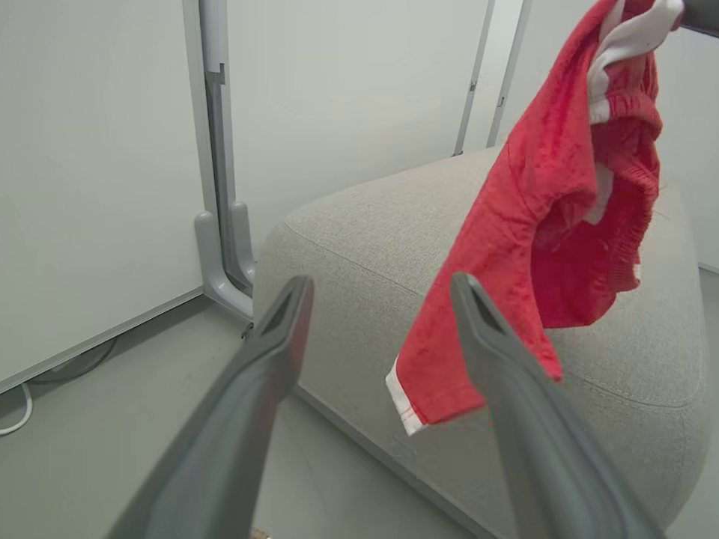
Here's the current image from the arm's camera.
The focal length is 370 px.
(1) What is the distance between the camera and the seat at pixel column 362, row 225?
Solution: approx. 18.8 inches
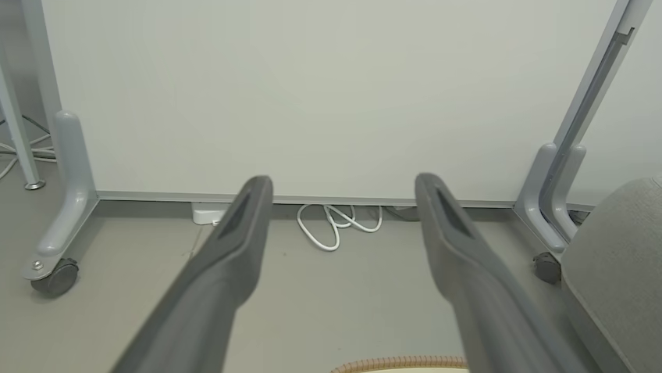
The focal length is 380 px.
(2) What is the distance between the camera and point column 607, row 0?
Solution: approx. 24.8 inches
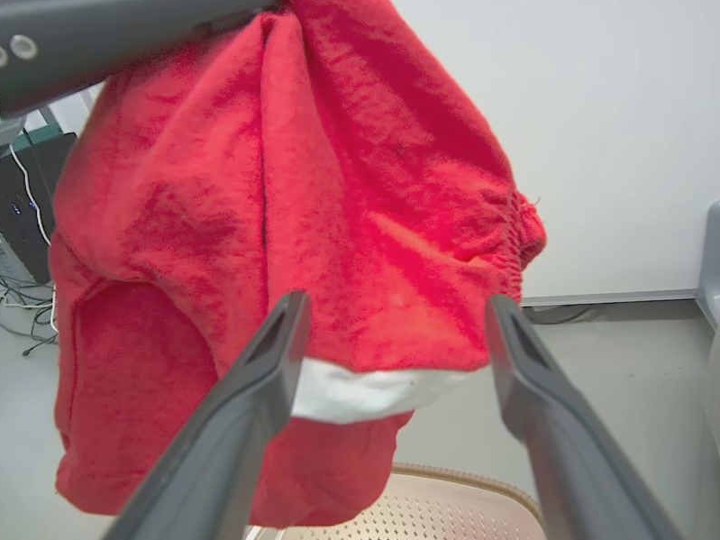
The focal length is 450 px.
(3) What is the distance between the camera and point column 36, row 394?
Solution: approx. 43.8 inches
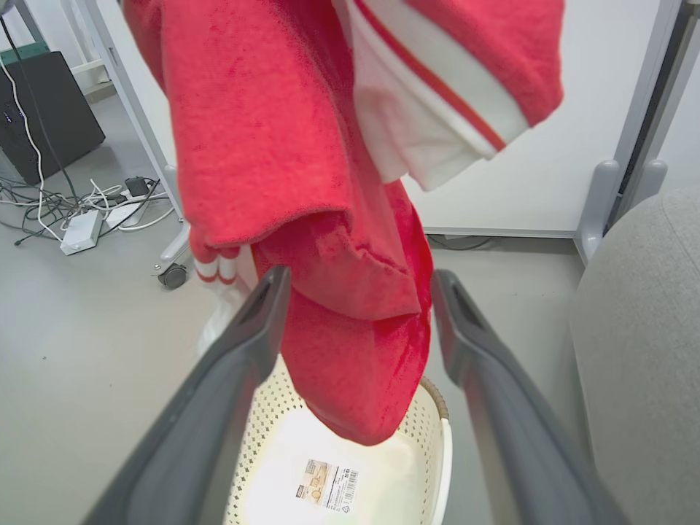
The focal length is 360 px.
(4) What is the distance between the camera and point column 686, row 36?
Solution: approx. 18.9 inches
